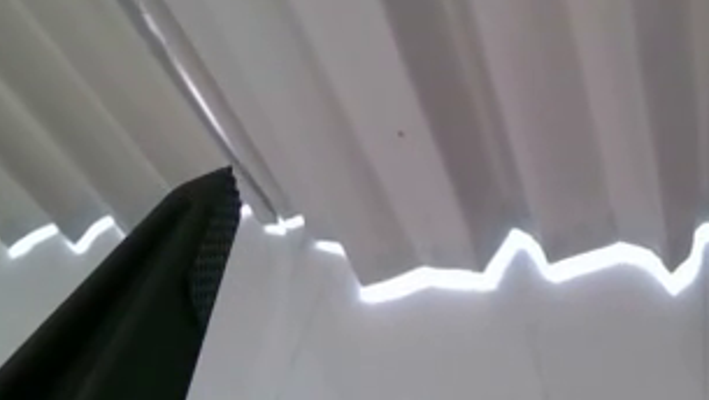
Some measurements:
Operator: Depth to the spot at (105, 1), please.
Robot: 1346 mm.
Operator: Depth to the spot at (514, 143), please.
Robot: 1255 mm.
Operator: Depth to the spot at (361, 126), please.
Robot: 1292 mm.
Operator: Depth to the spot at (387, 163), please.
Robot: 1334 mm.
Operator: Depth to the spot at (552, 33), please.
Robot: 1083 mm.
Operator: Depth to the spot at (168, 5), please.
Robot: 1312 mm.
